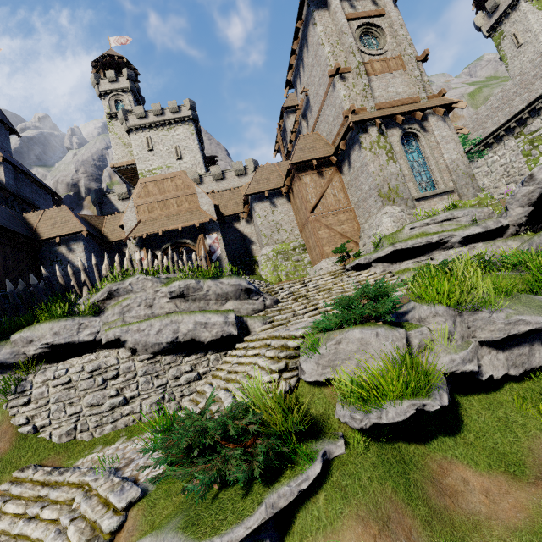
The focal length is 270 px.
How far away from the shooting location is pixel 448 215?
41.6 ft

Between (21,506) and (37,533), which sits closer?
(37,533)

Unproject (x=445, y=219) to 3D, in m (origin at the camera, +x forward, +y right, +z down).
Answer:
(12.71, 8.16, -2.40)

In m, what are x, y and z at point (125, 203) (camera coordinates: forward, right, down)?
(34.16, -18.31, -8.49)

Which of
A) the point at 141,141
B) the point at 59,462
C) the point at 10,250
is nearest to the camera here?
the point at 59,462

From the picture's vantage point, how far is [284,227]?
20.2 metres

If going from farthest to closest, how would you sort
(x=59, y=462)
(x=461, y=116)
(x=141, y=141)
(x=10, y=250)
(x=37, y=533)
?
(x=461, y=116) > (x=141, y=141) > (x=10, y=250) > (x=59, y=462) > (x=37, y=533)

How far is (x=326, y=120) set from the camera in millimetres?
18500

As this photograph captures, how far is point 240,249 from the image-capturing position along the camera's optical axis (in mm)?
22641

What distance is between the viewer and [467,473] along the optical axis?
4559 mm

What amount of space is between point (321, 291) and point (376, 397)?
29.1 feet

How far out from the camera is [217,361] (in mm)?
10516

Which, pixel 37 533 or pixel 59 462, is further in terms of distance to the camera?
pixel 59 462

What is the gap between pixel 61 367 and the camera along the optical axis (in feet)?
30.9

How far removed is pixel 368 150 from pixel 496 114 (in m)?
16.9

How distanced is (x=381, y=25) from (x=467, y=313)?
19745 mm

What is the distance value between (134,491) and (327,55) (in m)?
21.5

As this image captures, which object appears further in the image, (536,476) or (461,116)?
(461,116)

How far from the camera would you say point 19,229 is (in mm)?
16953

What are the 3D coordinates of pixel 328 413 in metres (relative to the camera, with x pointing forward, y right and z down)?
(5.31, 1.12, 2.80)

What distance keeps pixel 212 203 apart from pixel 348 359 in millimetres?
17123

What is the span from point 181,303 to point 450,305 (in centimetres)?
909

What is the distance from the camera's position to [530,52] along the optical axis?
125 ft
